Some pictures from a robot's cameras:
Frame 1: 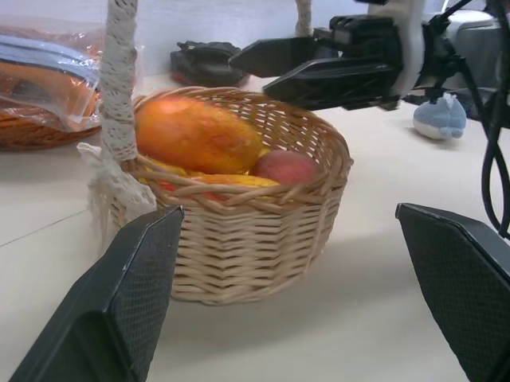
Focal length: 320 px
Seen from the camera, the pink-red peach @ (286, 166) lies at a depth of 10.2 in.
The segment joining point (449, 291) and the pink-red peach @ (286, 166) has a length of 7.6 in.
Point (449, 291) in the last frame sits 2.9 in from the camera.
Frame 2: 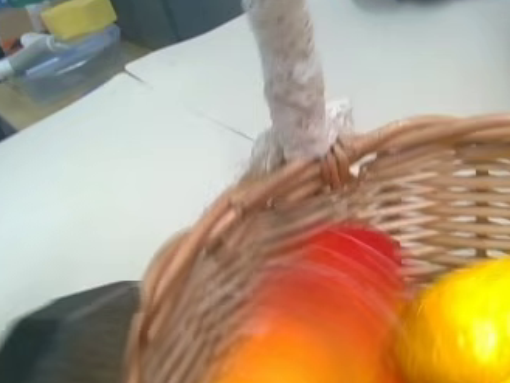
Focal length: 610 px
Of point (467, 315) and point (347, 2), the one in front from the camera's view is point (467, 315).
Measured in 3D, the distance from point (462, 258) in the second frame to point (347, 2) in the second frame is 18.6 in.
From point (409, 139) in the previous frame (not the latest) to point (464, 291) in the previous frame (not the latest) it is 22.6 in.
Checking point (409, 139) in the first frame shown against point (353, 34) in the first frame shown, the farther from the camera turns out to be point (409, 139) in the first frame shown.
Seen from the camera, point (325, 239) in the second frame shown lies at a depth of 8.6 in.
